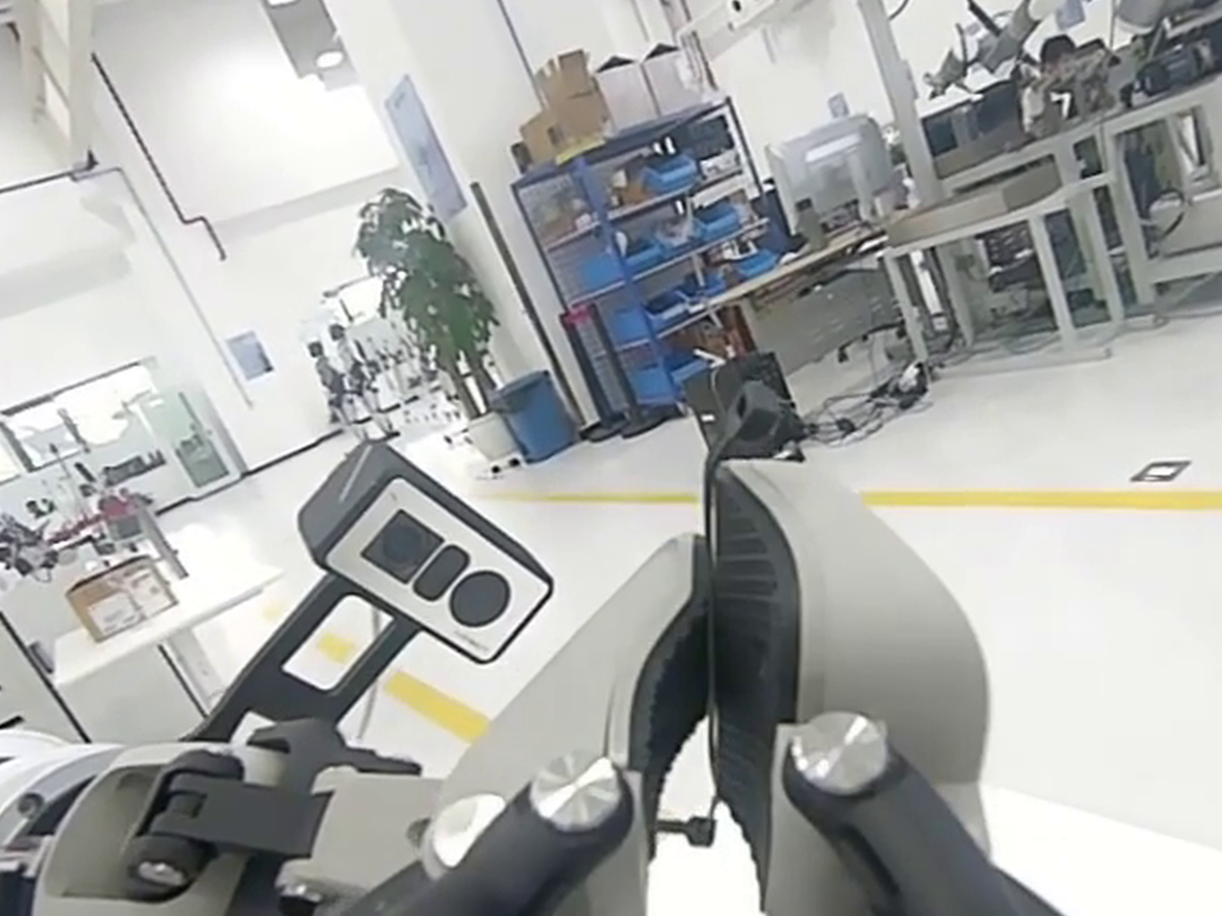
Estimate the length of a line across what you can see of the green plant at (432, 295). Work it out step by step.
Actual size ≈ 129.0 cm
Edge pixels: (368, 201), (495, 386)
Apparent size = sqrt((495 - 368)^2 + (386 - 201)^2) = 224 px
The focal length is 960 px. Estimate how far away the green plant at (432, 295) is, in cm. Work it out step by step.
Depth = focal length * actual size / apparent size = 960 * 129.0 / 224 = 552.9 cm
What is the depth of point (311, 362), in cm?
724.9
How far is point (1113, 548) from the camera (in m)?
2.31
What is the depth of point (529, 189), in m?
5.18
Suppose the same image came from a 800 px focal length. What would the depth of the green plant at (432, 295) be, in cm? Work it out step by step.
Depth = focal length * actual size / apparent size = 800 * 129.0 / 224 = 460.7 cm
